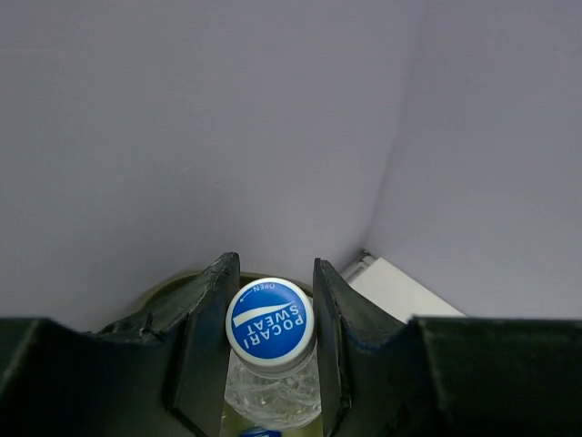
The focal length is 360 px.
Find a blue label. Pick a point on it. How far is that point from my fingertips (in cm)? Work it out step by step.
Where the fingertips would meet: pixel (276, 262), depth ≈ 14.9 cm
Blue label: pixel (267, 322), depth ≈ 11.0 cm
Ahead = object depth − fingertip depth = 11.0 − 14.9 = -3.9 cm
Right of the fingertips ≈ -0.1 cm
Down from the fingertips ≈ 1.4 cm
Total distance = √(ahead² + right² + down²) = √((-3.9)² + (-0.1)² + 1.4²) = 4.1 cm
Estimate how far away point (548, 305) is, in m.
0.626
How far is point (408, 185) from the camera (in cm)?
72.6
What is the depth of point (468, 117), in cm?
57.4
